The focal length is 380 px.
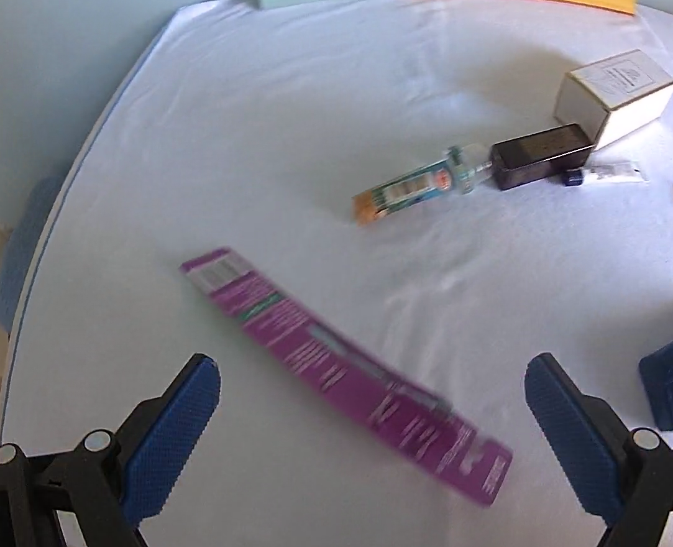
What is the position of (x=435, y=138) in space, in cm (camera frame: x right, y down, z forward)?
(7.4, -10.1, 27.0)

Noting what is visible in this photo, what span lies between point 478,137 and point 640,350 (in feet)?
0.63

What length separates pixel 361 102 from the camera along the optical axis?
0.986 feet

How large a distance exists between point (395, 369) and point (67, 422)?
0.27m

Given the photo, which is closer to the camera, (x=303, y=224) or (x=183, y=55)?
(x=303, y=224)

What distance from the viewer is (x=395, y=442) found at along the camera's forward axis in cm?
17.3

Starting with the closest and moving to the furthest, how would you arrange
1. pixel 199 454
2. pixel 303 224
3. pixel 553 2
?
pixel 199 454
pixel 303 224
pixel 553 2

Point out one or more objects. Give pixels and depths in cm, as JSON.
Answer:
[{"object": "small bottle", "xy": [415, 188], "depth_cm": 23.2}, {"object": "black box", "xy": [542, 156], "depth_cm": 21.8}, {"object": "white carton", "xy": [614, 97], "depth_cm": 19.9}, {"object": "table", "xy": [309, 88], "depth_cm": 32.1}, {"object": "long purple toothbrush card", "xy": [347, 374], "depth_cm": 20.2}]

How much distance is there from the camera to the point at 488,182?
0.25m

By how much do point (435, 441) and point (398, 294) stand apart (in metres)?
0.09

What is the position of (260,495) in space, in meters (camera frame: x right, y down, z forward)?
(-0.048, 0.130, 0.197)

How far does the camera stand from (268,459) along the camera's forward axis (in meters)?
0.20

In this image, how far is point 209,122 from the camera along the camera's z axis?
332mm

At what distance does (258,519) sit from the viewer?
0.626 ft

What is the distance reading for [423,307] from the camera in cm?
22.2

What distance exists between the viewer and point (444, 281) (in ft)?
0.74

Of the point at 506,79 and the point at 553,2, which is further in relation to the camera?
the point at 553,2

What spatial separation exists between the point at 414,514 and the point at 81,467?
0.17m
